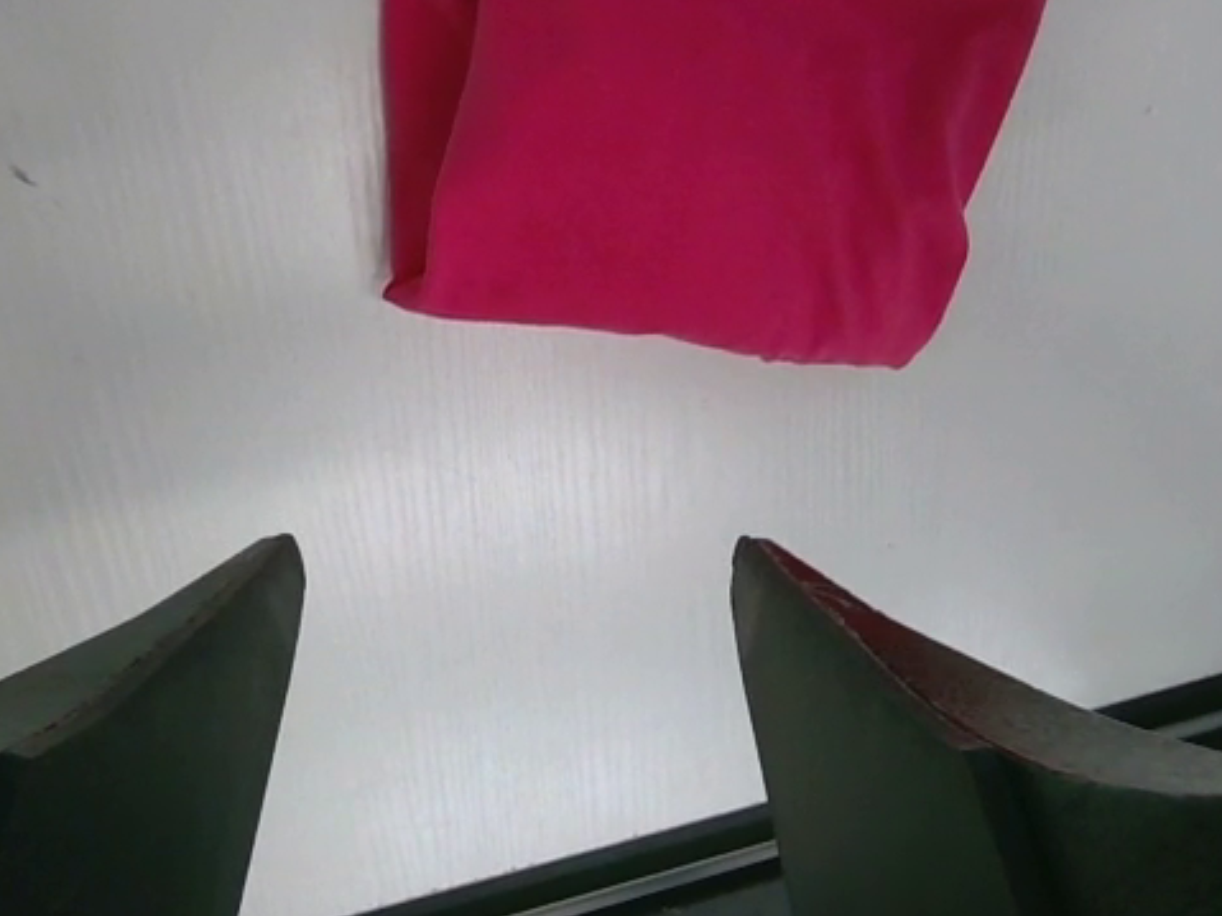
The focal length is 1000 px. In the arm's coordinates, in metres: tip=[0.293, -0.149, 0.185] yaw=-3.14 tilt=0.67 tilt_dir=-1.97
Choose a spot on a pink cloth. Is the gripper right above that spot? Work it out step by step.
Pink cloth: at (702, 54)
Going straight down, the gripper lands at: (356, 351)
Error right in the image ≈ 0.088 m
Error up in the image ≈ 0.083 m
Image right, in the arm's axes = (cos(yaw), sin(yaw)) = (cos(-3.14), sin(-3.14)) = (-1.000, -0.002)
Image up, in the arm's axes = (-sin(yaw), cos(yaw)) = (0.002, -1.000)
Move = error right × image right + error up × image up = 0.088 × (-1.000, -0.002) + 0.083 × (0.002, -1.000) = (-0.088, -0.083) m
New position = tip + move = (0.293, -0.149) + (-0.088, -0.083) = (0.205, -0.232) m
Distance to move = √((-0.088)² + (-0.083)²) = 0.121 m
Lined up (within 0.02 m)? 0.121 ≥ 0.02, so no
